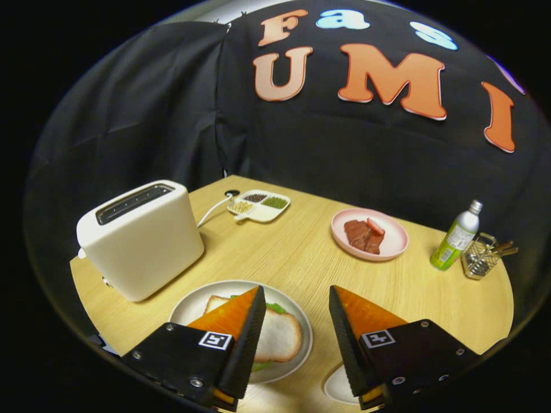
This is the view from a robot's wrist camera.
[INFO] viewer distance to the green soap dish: Green soap dish not found
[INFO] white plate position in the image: (x=186, y=310)
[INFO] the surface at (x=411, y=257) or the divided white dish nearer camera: The surface at (x=411, y=257)
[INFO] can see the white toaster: Yes
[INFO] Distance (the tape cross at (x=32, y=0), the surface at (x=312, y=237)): Not found
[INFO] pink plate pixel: (x=392, y=244)
